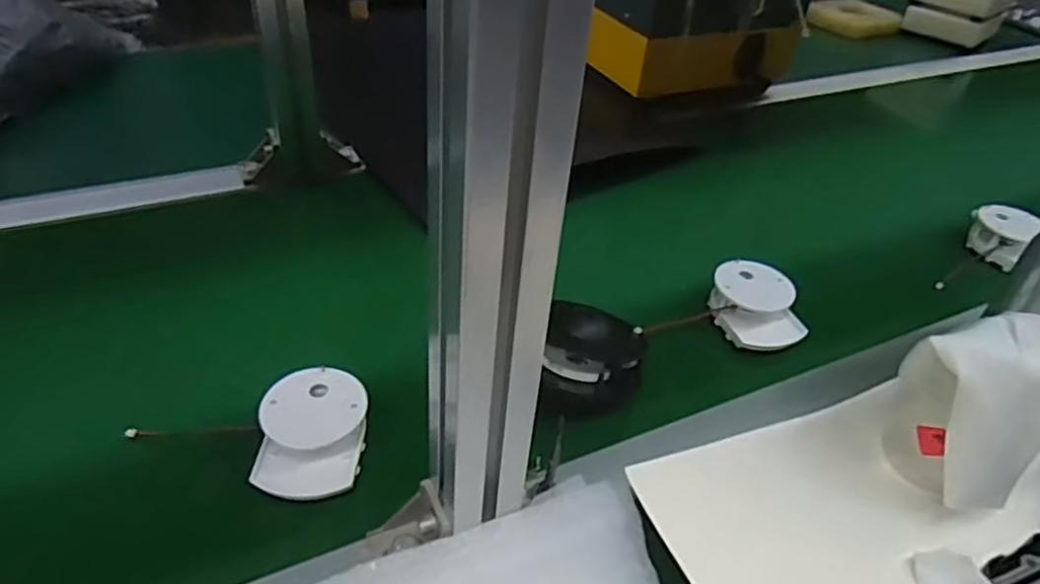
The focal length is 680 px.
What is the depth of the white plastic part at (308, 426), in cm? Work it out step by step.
Endpoints: (308, 367), (308, 501)
Real size ≈ 8.4 cm
Size in pixels = 501 − 367 = 134 px
Distance = focal length × real size ÷ size in pixels = 680 × 8.4 ÷ 134 = 42.6 cm
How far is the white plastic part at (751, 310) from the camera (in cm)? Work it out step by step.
Endpoints: (706, 301), (795, 301)
Real size ≈ 7.3 cm
Size in pixels = 795 − 706 = 89 px
Distance = focal length × real size ÷ size in pixels = 680 × 7.3 ÷ 89 = 55.8 cm
